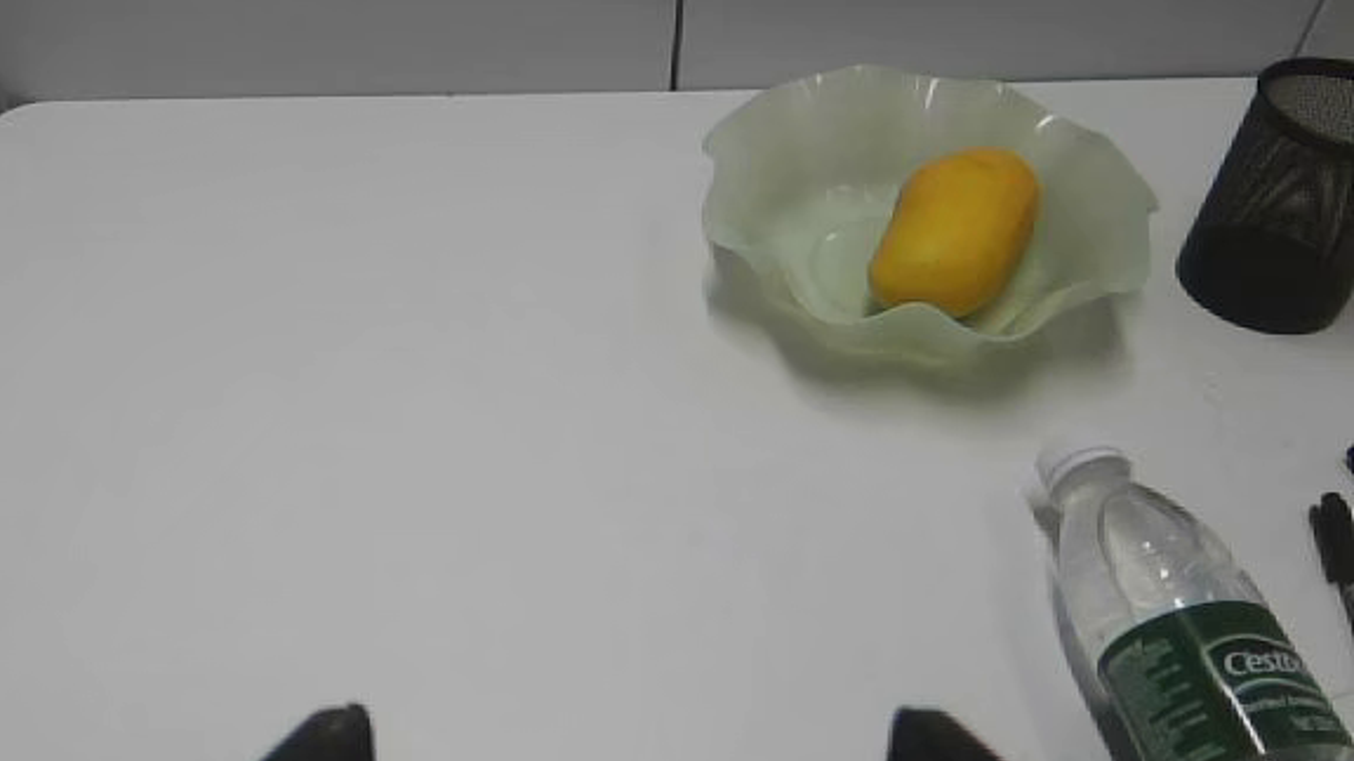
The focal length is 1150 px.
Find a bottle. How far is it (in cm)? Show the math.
Location: (1199, 677)
Opposite edges: (1118, 712), (1283, 629)
Apparent span = √((1283 − 1118)² + (712 − 629)²) = 185 px
True span ≈ 5.7 cm
Distance from the camera = focal length × true span / apparent span = 1150 × 5.7 / 185 = 35.4 cm
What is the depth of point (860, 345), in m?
0.515
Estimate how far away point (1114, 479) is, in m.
0.439
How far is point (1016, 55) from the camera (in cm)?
71.5
